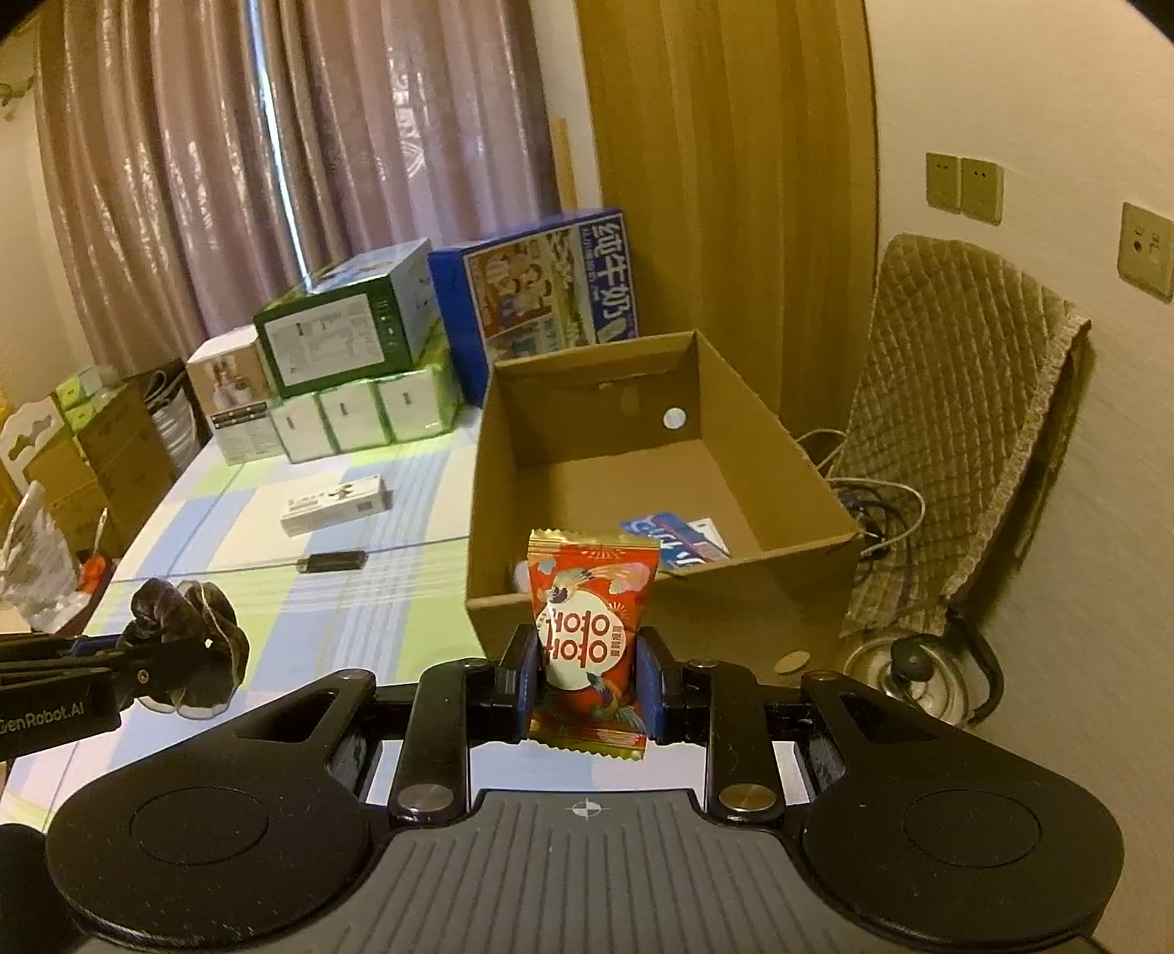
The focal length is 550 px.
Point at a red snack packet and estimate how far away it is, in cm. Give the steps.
Position in the image: (588, 584)
Opposite edges: (579, 750), (594, 537)
Span in pixels = √((594 − 579)² + (750 − 537)²) = 214 px
Physical span ≈ 5.7 cm
Distance from the camera = focal length × physical span ÷ span in pixels = 550 × 5.7 ÷ 214 = 14.6 cm
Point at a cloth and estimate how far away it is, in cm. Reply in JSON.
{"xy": [963, 405], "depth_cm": 62.4}
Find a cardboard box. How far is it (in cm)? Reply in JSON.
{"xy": [548, 286], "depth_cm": 68.4}
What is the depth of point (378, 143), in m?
1.256
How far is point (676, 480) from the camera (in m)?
0.552
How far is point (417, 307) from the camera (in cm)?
67.3
